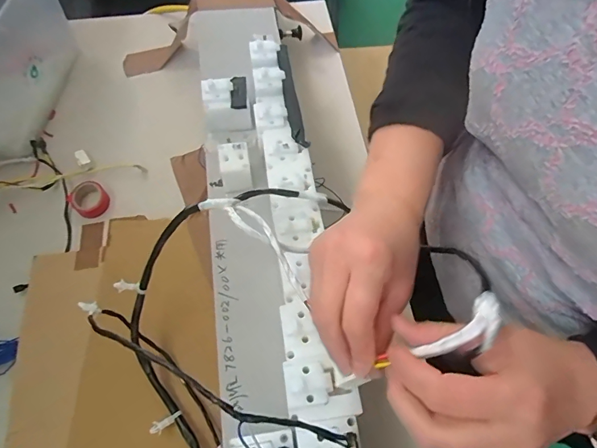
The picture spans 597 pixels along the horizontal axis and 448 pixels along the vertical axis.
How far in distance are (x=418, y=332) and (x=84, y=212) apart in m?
0.42

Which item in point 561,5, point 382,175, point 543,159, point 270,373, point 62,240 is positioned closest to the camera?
point 561,5

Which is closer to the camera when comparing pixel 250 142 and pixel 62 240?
pixel 250 142

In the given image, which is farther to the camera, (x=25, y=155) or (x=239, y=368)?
(x=25, y=155)

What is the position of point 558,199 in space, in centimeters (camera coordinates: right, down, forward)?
(13.9, -1.3, 21.4)

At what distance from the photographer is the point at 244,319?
1.205 feet

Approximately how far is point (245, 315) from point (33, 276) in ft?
0.87

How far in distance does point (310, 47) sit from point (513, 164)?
0.48 m

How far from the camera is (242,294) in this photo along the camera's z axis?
0.38 metres

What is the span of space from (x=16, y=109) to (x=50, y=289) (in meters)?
0.24

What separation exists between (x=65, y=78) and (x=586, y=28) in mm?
646

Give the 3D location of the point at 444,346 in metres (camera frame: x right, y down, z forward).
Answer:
(0.086, 0.072, 0.234)

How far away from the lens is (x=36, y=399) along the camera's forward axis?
393 mm

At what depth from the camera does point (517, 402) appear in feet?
0.65

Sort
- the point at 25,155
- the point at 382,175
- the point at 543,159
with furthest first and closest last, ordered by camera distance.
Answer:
the point at 25,155
the point at 382,175
the point at 543,159

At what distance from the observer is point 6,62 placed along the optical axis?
0.48m

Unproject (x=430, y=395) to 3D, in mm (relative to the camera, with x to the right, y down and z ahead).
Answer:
(69, 91, 210)

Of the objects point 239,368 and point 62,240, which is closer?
point 239,368

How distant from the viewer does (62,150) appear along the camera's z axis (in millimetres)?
548

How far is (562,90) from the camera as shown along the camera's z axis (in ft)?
0.65

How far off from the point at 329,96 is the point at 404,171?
371mm

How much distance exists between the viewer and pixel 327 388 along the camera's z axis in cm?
30.2

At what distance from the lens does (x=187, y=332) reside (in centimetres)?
42.5
